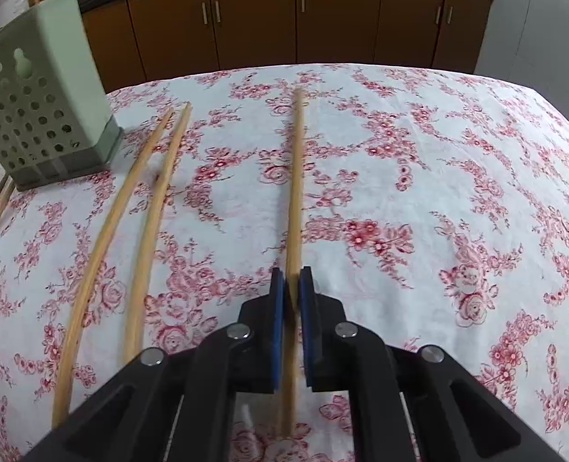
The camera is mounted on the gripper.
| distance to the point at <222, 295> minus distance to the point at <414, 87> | -12.5 cm |
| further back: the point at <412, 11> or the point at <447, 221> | The point at <412, 11> |
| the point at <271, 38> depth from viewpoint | 105.2 cm |
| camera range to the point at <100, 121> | 17.2 cm |
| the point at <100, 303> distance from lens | 12.3 cm |
